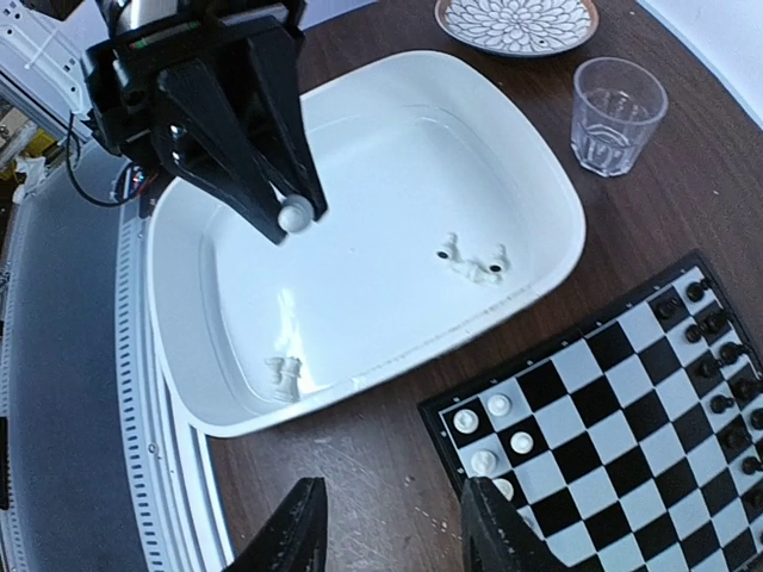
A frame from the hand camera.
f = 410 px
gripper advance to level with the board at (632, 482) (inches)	3.9
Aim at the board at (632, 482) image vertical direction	down
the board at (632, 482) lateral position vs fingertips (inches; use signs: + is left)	-7.2
